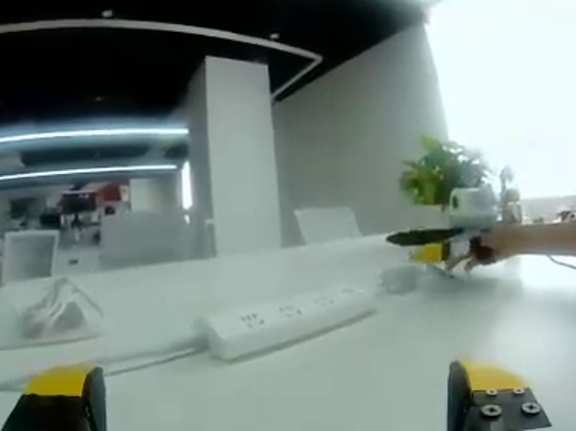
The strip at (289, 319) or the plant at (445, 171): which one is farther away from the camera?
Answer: The plant, it's more distant.
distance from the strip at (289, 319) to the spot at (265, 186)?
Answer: Estimated: 280.2 cm.
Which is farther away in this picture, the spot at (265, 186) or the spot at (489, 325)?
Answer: Looks like the spot at (265, 186).
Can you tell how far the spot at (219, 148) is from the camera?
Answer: I'd estimate 285.1 cm.
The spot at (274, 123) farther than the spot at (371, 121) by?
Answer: It's 144.1 cm deeper.
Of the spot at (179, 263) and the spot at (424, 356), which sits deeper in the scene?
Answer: I think the spot at (179, 263).
